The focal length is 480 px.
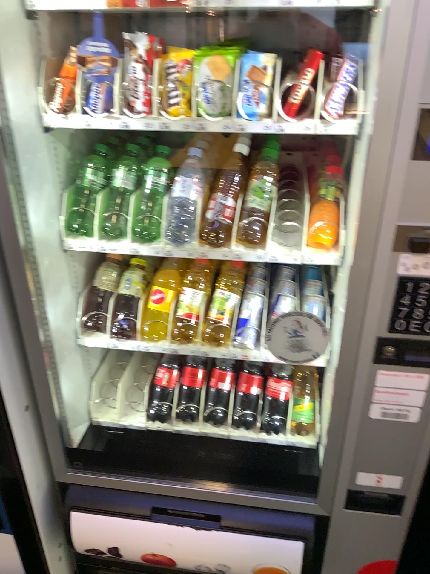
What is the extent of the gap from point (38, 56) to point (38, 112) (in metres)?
0.11

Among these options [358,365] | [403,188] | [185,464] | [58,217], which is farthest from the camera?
[185,464]

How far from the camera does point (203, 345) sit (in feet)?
4.00

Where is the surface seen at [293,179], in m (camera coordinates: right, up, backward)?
(0.25, 0.32, -1.50)

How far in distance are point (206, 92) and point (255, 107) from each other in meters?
0.10

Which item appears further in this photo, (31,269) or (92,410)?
(92,410)

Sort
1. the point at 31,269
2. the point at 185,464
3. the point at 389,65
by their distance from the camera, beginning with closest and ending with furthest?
the point at 389,65, the point at 31,269, the point at 185,464

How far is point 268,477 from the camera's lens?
1.15 meters

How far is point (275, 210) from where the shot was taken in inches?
51.8

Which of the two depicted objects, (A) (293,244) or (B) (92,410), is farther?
(B) (92,410)

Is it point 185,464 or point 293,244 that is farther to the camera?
point 185,464

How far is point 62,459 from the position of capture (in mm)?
1222

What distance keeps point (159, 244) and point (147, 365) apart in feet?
1.59

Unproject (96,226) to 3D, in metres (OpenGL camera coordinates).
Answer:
(-0.28, 0.13, -1.14)

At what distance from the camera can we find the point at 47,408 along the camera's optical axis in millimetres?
1132

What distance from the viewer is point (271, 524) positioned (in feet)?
3.73

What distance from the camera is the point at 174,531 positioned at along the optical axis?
1160 millimetres

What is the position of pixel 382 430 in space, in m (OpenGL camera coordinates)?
(0.36, -0.32, -1.01)

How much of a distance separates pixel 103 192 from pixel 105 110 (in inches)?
8.1

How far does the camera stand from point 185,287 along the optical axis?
1237 millimetres

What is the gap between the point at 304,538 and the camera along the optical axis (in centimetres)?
112

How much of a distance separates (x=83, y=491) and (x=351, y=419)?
0.71 meters

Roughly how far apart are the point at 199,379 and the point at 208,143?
0.68m
